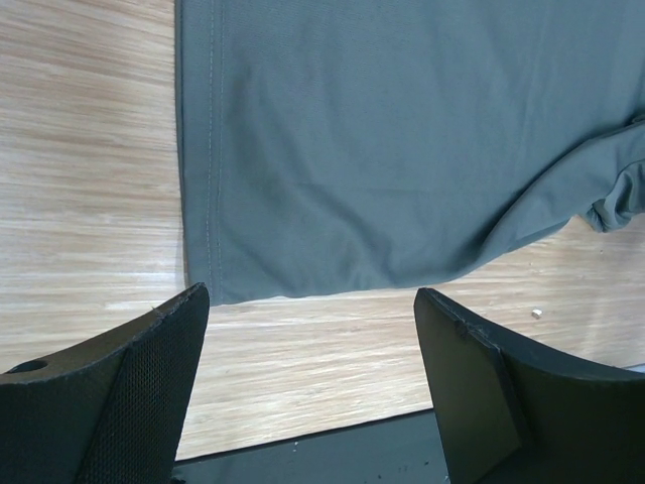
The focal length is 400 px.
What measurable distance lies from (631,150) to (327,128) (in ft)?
1.039

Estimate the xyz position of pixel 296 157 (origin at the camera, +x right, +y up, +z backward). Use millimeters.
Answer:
(-16, 53, -243)

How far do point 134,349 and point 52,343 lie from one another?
0.560ft

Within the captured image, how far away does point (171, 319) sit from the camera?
0.109 metres

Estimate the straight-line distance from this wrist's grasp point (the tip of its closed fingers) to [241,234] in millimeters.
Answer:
106

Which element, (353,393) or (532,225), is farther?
(532,225)

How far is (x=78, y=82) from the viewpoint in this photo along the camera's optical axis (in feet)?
0.611

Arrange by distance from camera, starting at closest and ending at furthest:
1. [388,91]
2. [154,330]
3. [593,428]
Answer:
1. [593,428]
2. [154,330]
3. [388,91]

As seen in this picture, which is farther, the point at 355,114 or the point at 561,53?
the point at 561,53

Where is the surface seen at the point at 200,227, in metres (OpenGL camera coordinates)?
(-0.072, 0.010, -0.230)

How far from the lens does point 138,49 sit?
19.3 centimetres

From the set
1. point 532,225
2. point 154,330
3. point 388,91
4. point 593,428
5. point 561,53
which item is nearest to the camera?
point 593,428

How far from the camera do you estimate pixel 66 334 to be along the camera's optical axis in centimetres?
21.6

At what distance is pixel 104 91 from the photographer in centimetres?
19.2

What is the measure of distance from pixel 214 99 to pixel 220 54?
23mm

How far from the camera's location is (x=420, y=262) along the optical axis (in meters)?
0.313

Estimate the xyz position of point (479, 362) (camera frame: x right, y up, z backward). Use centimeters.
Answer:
(3.6, -2.8, -9.2)

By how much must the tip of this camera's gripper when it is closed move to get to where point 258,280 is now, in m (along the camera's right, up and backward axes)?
(-0.039, -0.005, -0.106)

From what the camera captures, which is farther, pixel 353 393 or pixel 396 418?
pixel 396 418

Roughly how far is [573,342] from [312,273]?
0.361 metres

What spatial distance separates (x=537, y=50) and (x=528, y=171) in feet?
0.306

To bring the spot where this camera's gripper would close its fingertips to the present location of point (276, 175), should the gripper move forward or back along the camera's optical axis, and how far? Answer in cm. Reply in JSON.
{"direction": "forward", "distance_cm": 9.1}

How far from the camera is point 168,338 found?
0.348 ft

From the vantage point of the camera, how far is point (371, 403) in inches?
13.35

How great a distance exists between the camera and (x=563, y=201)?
1.175 feet

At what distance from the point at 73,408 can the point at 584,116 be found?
41.1cm

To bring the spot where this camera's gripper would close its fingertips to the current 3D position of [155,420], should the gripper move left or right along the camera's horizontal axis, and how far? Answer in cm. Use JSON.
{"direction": "left", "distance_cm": 3.8}
